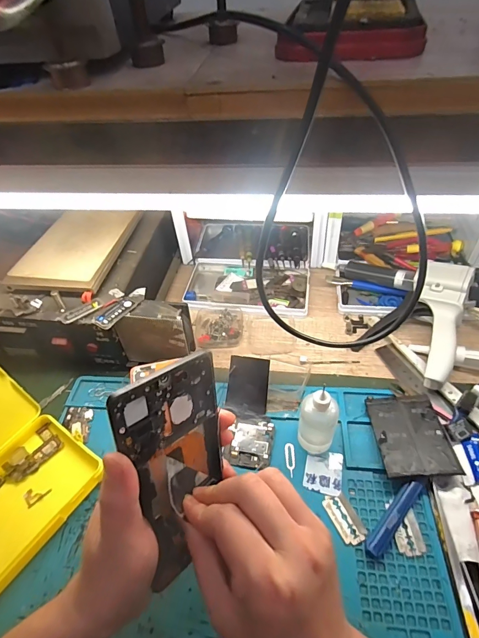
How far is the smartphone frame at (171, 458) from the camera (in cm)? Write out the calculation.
Opposite edges: (141, 379), (188, 566)
Real size across the line of sight ≈ 13.2 cm
Size in the image = √((188 − 141)² + (566 − 379)²) = 193 px
Focal length ≈ 360 px
Depth = focal length × real size ÷ size in the image = 360 × 13.2 ÷ 193 = 24.6 cm
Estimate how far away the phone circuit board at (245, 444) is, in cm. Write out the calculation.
Opposite edges: (249, 419), (249, 470)
Real size across the line of sight ≈ 5.2 cm
Size in the image = 470 − 419 = 51 px
Depth = focal length × real size ÷ size in the image = 360 × 5.2 ÷ 51 = 36.7 cm
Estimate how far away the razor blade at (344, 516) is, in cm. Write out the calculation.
Opposite edges: (328, 496), (356, 546)
Real size across the line of sight ≈ 5.0 cm
Size in the image = √((356 − 328)² + (546 − 496)²) = 57 px
Depth = focal length × real size ÷ size in the image = 360 × 5.0 ÷ 57 = 31.6 cm
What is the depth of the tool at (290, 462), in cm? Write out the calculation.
Opposite edges: (288, 442), (291, 478)
Real size across the line of sight ≈ 3.5 cm
Size in the image = √((291 − 288)² + (478 − 442)²) = 36 px
Depth = focal length × real size ÷ size in the image = 360 × 3.5 ÷ 36 = 35.0 cm
